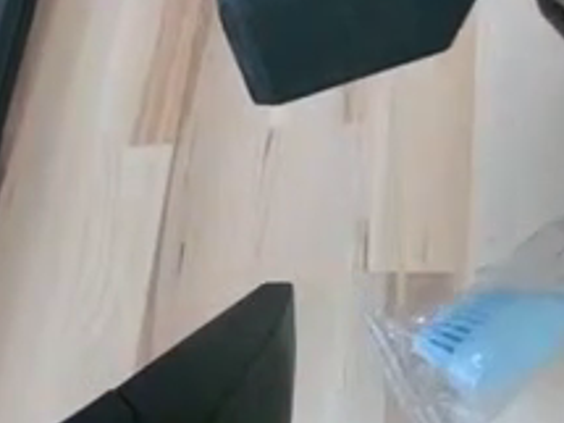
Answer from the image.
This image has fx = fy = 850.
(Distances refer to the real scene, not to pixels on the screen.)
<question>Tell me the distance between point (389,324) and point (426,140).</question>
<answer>74 millimeters</answer>
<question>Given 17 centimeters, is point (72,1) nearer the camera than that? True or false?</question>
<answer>False</answer>
